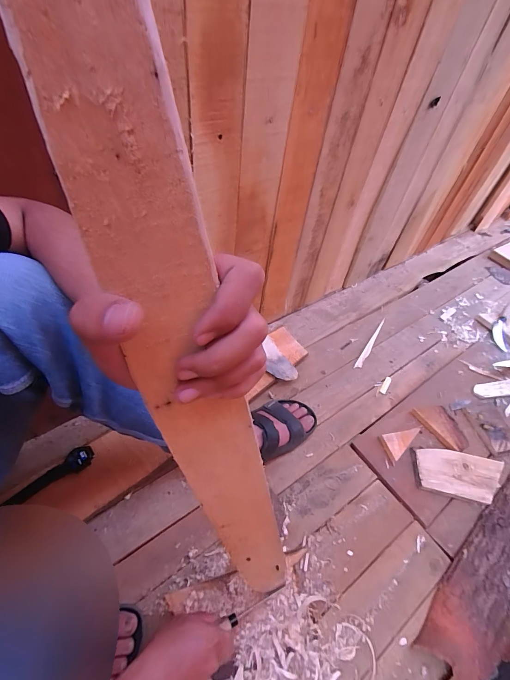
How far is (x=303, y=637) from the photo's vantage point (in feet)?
1.547

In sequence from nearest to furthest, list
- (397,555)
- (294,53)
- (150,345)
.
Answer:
(150,345)
(294,53)
(397,555)

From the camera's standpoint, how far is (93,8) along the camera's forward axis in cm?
9.4

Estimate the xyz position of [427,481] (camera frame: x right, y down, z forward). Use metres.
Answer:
(0.338, 0.278, 0.623)

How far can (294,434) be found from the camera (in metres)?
0.621

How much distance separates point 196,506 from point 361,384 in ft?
1.504

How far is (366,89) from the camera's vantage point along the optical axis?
1.745 feet

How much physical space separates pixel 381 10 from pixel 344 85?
94 millimetres

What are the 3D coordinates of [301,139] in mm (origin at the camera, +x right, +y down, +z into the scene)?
(78, -335, 531)

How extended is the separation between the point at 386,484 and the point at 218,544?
1.119 ft

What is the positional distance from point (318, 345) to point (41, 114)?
78.7 cm

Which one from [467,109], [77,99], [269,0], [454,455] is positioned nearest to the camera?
[77,99]

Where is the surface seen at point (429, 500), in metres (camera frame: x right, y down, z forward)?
(0.336, 0.310, 0.613)

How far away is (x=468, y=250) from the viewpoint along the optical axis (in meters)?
1.220

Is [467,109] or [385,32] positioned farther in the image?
[467,109]

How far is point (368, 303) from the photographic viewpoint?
3.151ft

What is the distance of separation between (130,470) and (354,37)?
787mm

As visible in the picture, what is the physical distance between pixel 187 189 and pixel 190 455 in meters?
0.175

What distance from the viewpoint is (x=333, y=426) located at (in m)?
0.704

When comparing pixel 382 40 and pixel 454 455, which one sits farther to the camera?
pixel 454 455

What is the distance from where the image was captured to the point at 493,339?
912mm

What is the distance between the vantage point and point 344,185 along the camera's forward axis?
66.3 centimetres

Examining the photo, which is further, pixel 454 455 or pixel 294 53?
pixel 454 455
